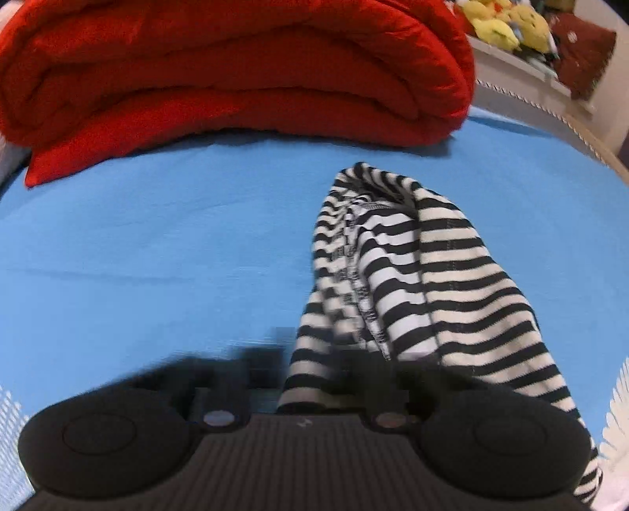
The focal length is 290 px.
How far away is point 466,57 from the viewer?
241 mm

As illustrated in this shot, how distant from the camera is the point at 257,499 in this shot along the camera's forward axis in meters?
0.037

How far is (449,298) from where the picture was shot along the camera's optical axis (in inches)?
7.04

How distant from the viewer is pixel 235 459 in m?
0.046

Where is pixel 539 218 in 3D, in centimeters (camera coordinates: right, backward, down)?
(31.0, -29.6, -5.8)

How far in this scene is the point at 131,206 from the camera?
0.815 feet

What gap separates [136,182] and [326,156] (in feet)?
0.712

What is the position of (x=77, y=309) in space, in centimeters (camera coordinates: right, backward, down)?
(-18.7, -17.8, 3.9)

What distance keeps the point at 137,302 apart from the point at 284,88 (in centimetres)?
25.3

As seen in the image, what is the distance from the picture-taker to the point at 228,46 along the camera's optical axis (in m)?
0.216

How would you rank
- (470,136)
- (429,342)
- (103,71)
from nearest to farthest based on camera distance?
(429,342) < (103,71) < (470,136)

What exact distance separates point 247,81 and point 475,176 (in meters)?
0.308

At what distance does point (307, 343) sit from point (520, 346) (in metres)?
0.135

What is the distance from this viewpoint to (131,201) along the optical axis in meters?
0.253

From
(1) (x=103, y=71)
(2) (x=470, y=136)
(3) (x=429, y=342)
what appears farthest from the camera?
(2) (x=470, y=136)

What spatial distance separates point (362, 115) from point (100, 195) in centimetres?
31.2

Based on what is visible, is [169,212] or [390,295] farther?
[169,212]

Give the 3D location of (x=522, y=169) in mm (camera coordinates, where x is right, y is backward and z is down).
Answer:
(357, -373, -155)

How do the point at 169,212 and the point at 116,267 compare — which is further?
the point at 169,212

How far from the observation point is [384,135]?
32.7 cm

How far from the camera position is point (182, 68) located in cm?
23.0

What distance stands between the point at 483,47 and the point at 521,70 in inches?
6.66

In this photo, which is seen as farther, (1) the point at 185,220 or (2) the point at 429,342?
(1) the point at 185,220
